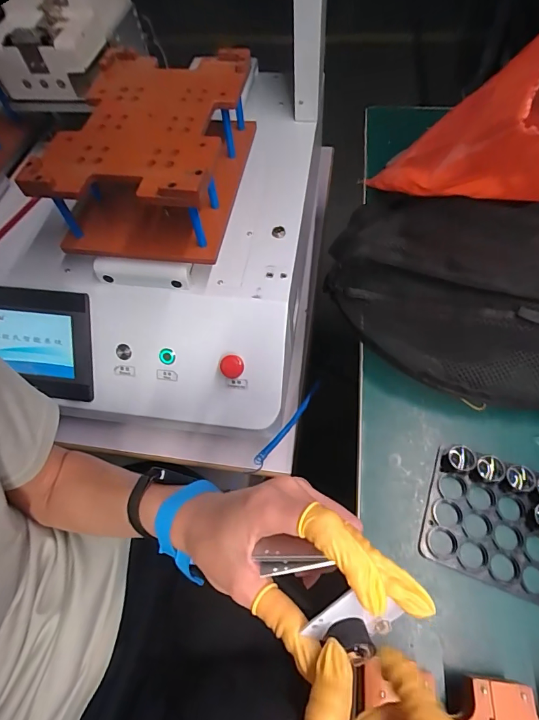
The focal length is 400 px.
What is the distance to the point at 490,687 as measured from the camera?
25.9cm

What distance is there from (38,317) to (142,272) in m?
0.163

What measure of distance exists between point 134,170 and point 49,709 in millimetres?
518

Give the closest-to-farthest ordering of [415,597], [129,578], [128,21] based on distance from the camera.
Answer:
[415,597]
[129,578]
[128,21]

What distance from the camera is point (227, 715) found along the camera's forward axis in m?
0.378

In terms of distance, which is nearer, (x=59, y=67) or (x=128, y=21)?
(x=59, y=67)

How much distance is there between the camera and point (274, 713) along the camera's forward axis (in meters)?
0.377

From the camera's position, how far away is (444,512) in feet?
1.115

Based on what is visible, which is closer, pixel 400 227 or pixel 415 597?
pixel 415 597

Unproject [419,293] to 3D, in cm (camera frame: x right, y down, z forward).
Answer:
(16.2, -7.2, 43.3)

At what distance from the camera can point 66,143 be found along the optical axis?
1.425ft

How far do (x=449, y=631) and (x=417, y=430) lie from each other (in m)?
0.158

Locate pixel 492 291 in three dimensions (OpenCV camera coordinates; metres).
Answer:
(0.234, -0.072, 0.420)

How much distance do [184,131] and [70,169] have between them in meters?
0.127

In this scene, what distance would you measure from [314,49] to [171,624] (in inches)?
35.56

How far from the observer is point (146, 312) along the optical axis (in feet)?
1.668

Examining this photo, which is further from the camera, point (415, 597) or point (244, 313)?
point (244, 313)

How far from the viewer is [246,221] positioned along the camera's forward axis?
1.819 ft

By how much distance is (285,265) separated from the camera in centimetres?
51.1

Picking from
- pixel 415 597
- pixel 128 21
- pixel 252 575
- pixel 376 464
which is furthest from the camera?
pixel 128 21

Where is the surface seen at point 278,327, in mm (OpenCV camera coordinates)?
(11, -39, 489)

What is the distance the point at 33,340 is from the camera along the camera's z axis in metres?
0.538

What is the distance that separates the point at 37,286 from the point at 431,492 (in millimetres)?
523
